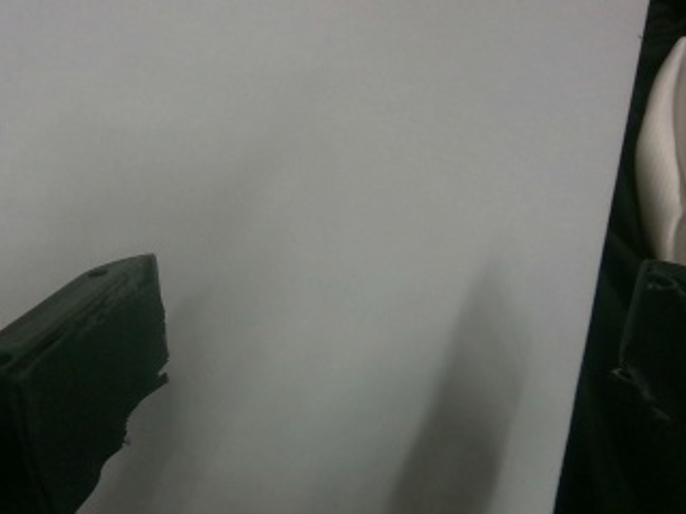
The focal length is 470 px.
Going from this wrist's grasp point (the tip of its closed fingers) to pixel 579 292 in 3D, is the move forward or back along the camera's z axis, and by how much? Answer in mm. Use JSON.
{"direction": "forward", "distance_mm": 23}

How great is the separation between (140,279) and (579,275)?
122 mm

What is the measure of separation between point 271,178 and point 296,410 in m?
0.060

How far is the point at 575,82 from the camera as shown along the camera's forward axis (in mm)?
174

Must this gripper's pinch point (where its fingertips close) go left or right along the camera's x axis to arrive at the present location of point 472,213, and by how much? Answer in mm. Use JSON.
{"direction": "right", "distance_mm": 27}

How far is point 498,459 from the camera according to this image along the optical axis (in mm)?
111

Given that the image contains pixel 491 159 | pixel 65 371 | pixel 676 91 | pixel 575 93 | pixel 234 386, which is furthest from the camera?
pixel 676 91

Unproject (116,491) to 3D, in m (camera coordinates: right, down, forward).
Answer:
(-0.044, 0.045, 0.090)

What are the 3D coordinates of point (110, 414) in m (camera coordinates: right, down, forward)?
(-0.035, 0.024, 0.070)

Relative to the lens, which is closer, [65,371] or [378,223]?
[65,371]

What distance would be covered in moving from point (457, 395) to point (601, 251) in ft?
0.228

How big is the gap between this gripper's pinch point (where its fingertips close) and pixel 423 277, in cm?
1.6

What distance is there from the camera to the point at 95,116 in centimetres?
11.9

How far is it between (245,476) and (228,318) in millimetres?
34

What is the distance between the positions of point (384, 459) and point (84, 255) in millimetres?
81

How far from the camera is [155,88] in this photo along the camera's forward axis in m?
0.127

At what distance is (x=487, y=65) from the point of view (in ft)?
0.541

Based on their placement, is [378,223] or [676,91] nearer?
[378,223]

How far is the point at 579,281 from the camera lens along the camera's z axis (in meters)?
0.138

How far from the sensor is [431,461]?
0.351 feet

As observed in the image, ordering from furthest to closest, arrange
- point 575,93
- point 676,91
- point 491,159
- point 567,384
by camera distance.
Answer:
point 676,91, point 575,93, point 491,159, point 567,384

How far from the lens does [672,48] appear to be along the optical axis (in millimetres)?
248

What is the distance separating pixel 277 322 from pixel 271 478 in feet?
0.111

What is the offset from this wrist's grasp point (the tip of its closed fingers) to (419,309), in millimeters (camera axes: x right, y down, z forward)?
(9, 6, 8)

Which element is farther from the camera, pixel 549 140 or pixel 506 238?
pixel 549 140

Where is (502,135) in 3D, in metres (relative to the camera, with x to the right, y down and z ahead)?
(0.053, -0.040, 0.153)

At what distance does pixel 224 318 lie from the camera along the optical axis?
108 millimetres
